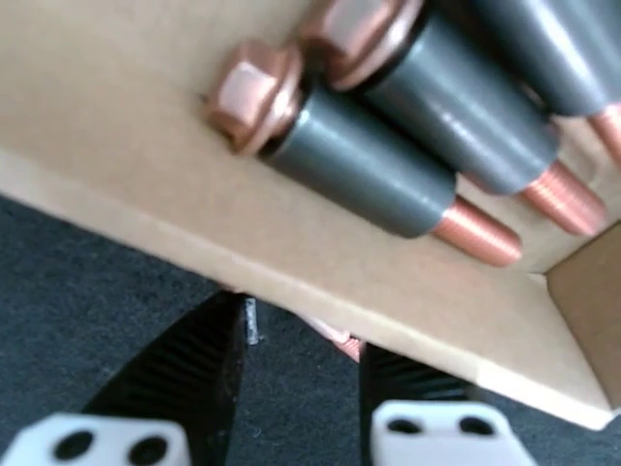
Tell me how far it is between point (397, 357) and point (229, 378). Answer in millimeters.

40 millimetres

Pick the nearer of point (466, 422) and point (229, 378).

Point (466, 422)

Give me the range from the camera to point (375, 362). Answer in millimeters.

96 millimetres

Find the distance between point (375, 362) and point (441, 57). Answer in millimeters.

66 millimetres

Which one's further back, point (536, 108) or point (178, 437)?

Point (536, 108)

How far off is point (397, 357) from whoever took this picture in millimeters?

97 millimetres

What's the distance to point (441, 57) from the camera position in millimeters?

91 millimetres

